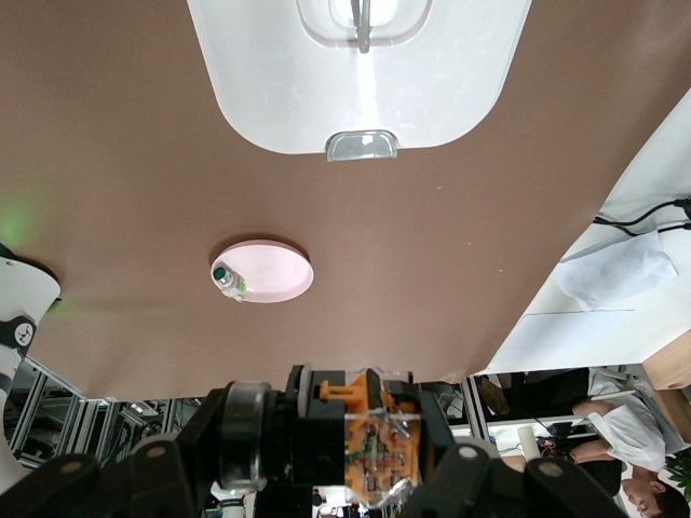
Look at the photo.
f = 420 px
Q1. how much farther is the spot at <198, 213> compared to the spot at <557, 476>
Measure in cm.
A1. 54.1 cm

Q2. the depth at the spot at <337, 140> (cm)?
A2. 36.9 cm

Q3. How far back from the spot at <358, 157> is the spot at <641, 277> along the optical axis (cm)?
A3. 50.2 cm

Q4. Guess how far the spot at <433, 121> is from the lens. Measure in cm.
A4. 36.4 cm

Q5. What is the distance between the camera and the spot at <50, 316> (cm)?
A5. 84.8 cm

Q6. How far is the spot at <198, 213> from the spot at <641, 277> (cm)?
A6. 89.7 cm

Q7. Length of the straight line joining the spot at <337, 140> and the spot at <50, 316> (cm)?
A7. 79.9 cm

